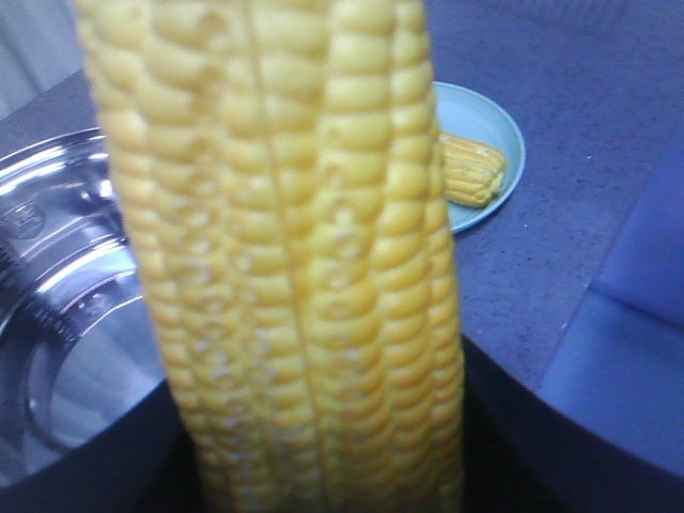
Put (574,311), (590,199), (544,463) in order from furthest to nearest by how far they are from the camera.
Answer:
(590,199) > (574,311) > (544,463)

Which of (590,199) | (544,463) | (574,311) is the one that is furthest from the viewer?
(590,199)

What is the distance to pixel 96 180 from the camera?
38.9cm

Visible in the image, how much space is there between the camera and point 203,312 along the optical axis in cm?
7.3

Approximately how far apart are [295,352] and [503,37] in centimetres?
63.9

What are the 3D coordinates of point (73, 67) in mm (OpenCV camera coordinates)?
(-308, -203, 648)

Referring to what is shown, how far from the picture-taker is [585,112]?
20.27 inches

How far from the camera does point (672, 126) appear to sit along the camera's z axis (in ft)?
1.59

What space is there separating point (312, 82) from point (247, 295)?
2.9 cm

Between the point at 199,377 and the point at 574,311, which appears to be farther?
the point at 574,311

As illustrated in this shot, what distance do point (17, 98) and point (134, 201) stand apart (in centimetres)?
62.3

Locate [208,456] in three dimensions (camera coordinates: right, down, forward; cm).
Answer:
(-1.8, 3.5, 8.3)

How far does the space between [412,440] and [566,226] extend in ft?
1.28

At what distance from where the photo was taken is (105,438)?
0.08 meters

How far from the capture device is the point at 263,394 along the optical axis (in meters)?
0.08

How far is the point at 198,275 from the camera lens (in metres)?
0.07

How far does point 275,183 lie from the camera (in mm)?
65

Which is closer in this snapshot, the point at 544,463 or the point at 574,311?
the point at 544,463

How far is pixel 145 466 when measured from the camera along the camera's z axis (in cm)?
7.0

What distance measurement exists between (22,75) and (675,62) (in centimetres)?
69.9

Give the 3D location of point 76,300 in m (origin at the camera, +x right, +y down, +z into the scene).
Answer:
(-0.183, 0.048, 0.391)
